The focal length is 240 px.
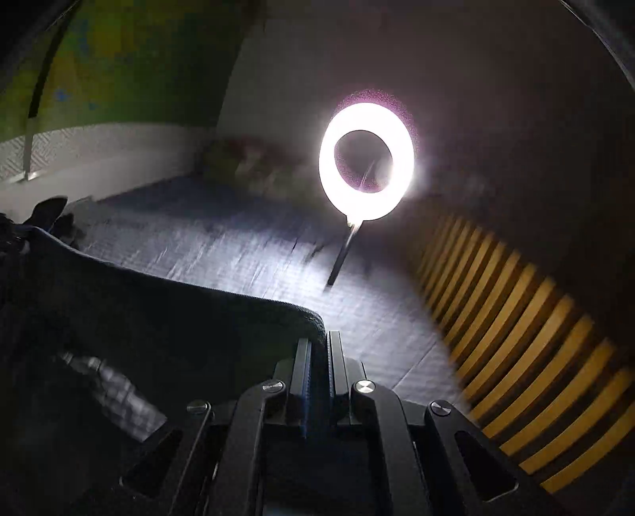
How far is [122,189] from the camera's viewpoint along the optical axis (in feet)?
3.206

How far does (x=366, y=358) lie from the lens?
0.459 meters

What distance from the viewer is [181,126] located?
126.8 centimetres

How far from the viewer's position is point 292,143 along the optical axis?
1.638 metres

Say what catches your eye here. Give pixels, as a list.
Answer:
- pants [158,317]

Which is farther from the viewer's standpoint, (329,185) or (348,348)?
(329,185)

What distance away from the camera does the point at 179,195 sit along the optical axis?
113.2 centimetres

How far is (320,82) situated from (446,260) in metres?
1.574

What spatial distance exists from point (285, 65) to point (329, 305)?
5.965 feet

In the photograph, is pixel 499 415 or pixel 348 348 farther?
pixel 348 348

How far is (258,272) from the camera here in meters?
0.650

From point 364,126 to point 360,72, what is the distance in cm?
132.6

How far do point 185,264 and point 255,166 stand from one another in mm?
958

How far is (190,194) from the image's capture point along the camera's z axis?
1.169 meters

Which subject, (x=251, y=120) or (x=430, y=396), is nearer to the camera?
(x=430, y=396)

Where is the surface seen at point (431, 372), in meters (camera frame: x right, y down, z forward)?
(0.233, 0.209, 0.433)

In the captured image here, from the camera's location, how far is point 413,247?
0.886 meters

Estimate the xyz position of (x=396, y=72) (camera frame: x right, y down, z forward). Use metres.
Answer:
(0.545, -1.365, 1.219)
